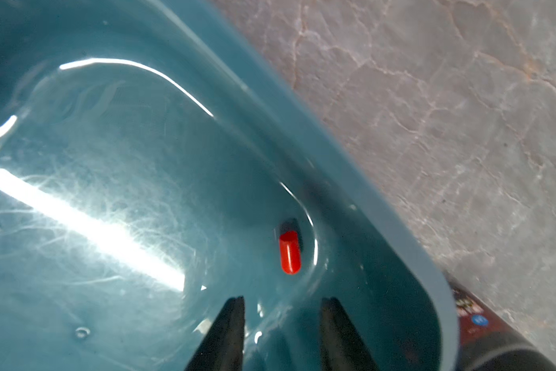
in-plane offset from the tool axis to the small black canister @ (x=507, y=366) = right by 3.8 inches, down by 1.4 inches
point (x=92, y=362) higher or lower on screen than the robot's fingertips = lower
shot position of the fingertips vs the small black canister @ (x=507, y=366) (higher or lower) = higher
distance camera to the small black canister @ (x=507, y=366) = 4.5 inches
